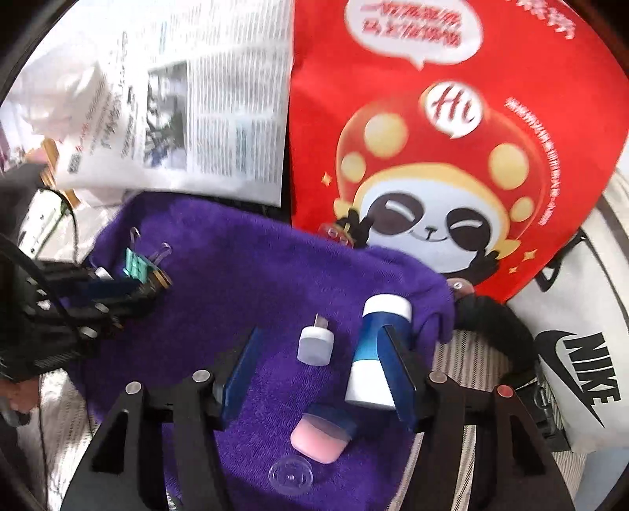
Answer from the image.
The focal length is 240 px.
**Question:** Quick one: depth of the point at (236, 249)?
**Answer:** Around 210 mm.

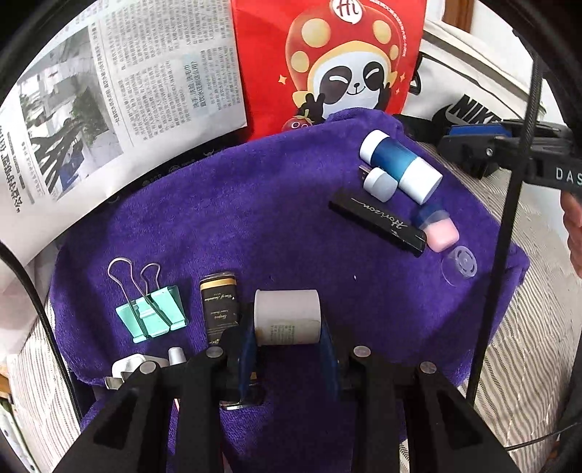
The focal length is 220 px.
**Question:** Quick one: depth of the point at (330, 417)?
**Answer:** Around 96 mm.

